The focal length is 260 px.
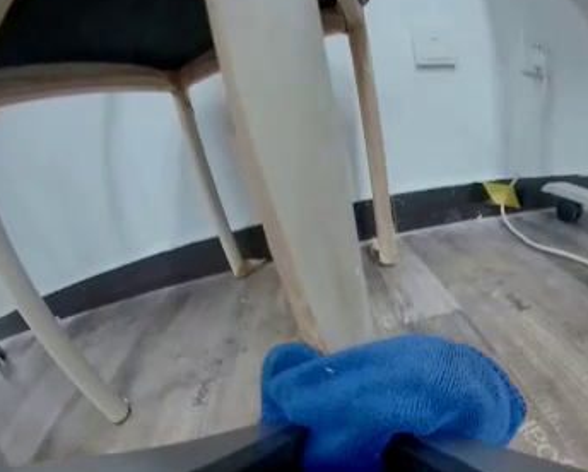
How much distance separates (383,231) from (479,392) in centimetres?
35.2

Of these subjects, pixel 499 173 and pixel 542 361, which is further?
pixel 499 173

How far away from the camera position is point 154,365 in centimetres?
33.5

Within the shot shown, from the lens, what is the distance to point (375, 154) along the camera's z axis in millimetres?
367

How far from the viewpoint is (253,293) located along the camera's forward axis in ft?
1.500

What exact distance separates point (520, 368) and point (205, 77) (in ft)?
1.905

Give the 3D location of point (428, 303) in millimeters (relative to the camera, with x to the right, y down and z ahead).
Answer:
(170, 82, 292)

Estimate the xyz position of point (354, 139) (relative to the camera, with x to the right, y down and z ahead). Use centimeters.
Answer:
(11.1, -18.9, 49.3)

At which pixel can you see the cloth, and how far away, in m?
(373, 413), 0.071 m

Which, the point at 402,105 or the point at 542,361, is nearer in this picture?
the point at 542,361

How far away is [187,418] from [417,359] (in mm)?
264

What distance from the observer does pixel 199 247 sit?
571 millimetres

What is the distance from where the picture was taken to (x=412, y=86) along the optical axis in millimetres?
445

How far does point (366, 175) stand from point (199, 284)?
0.422 meters

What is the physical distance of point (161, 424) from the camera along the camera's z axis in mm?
227

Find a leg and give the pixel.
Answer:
(286, 120)

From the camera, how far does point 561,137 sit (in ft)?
1.374

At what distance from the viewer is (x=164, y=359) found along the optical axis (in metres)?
0.340
